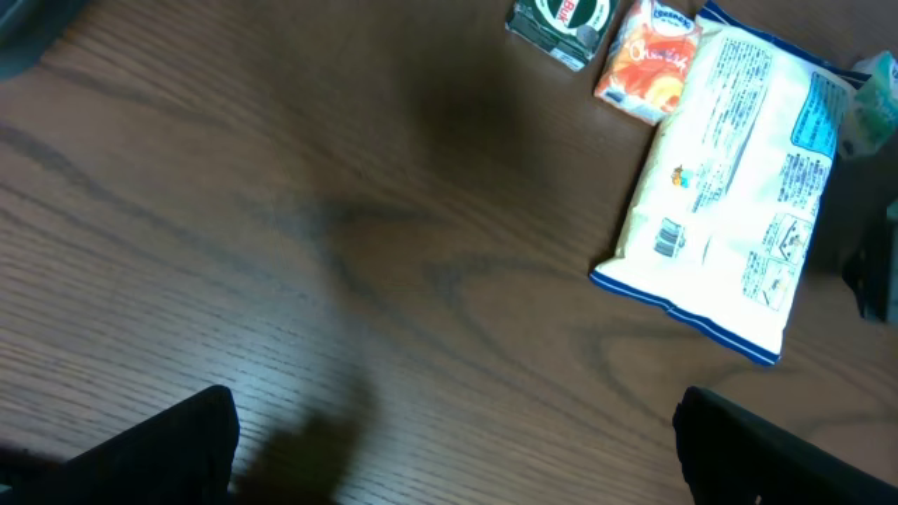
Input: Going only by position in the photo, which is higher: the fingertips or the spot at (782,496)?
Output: The fingertips are higher in the photo.
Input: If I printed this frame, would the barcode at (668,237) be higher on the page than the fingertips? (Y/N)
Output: Y.
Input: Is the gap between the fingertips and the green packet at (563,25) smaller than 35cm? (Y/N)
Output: Y
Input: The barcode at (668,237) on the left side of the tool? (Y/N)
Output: N
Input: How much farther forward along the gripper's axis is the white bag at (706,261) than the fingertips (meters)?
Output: Roughly 0.191m ahead of the tips.
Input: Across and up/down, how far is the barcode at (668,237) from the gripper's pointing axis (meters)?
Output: The alignment correction needed for the barcode at (668,237) in the tool frame is 0.141m to the right and 0.048m down.
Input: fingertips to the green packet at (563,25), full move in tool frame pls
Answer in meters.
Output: It's 0.072m to the right, 0.076m up and 0.255m forward.
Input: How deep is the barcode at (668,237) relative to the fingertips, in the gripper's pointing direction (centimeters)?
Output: Approx. 19.9cm.
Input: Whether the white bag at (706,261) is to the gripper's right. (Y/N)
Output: Y
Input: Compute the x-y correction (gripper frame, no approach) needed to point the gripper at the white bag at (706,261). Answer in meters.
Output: The in-plane displacement from the gripper axis to the white bag at (706,261) amounts to 0.165m to the right and 0.061m down.
